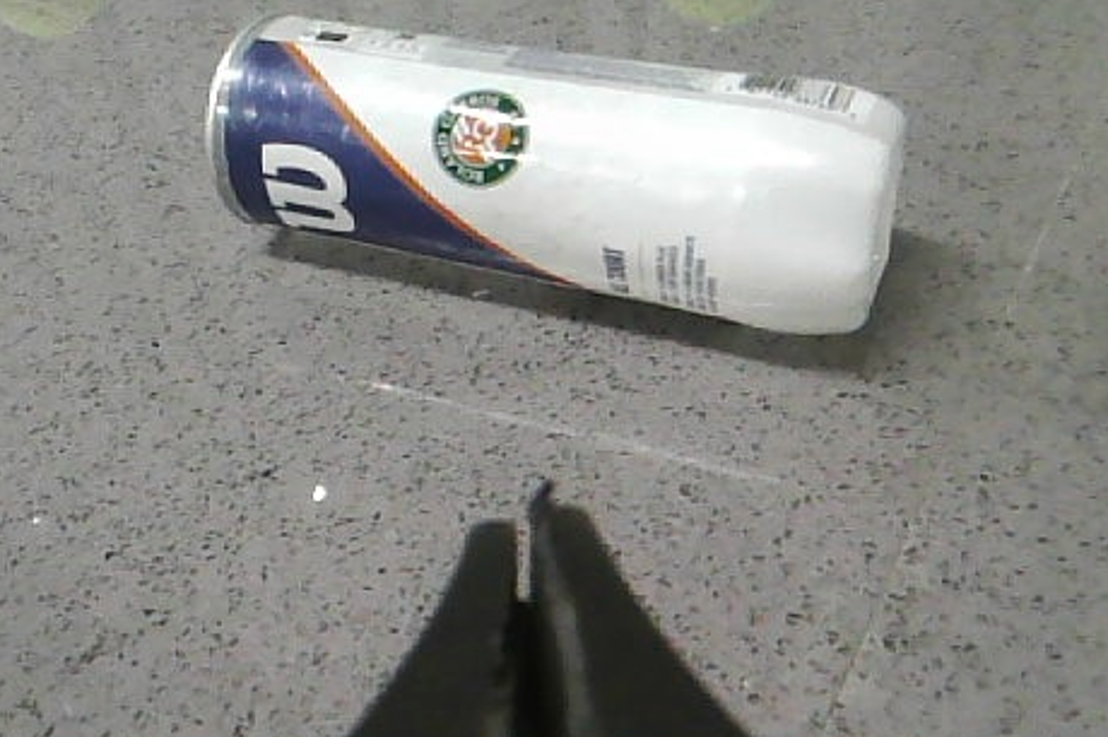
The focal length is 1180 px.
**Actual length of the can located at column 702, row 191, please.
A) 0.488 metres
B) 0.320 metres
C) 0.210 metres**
C

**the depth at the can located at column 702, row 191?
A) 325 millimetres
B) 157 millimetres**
A

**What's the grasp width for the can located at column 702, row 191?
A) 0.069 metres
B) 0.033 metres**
A

